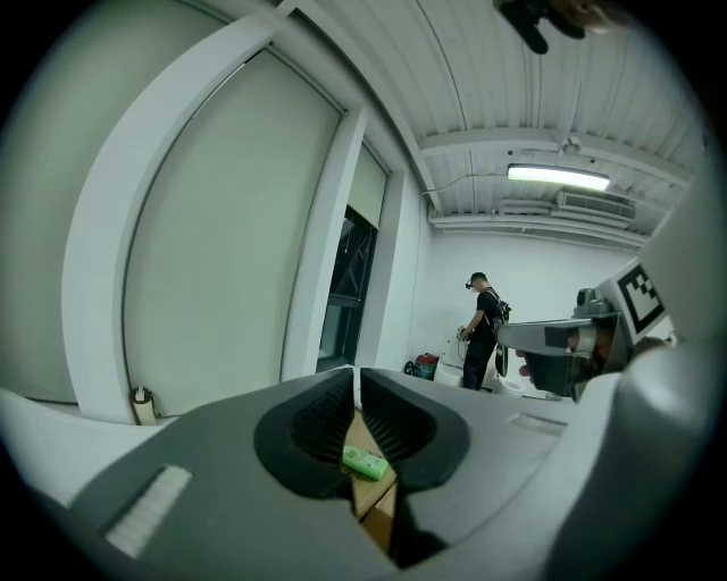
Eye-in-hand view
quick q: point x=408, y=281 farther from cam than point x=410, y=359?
No
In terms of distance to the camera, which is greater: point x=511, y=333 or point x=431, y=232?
When point x=511, y=333 and point x=431, y=232 are compared by camera distance, the farther is point x=431, y=232.
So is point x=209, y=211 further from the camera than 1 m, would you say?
No
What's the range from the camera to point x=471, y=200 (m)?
The photo places point x=471, y=200 at a depth of 2.19 m.
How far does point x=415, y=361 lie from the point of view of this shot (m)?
Looking through the camera, point x=415, y=361 is about 2.57 m away.
